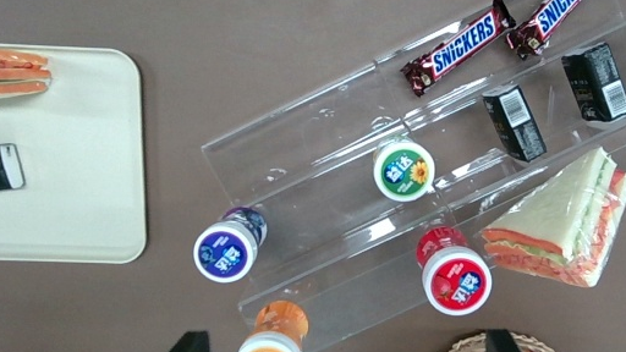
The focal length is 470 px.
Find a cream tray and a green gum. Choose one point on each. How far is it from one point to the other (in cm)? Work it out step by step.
Cream tray: pixel (72, 122), depth ≈ 57.5 cm
Green gum: pixel (404, 169), depth ≈ 42.9 cm
Gap in the image plane ≈ 40.5 cm
Depth gap = 57.5 − 42.9 = 14.6 cm
Total distance = √(gap in the image plane² + depth gap²) = √(40.5² + 14.6²) = 43.1 cm
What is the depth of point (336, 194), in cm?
60.3
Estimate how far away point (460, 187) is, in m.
0.602
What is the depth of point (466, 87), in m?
0.586
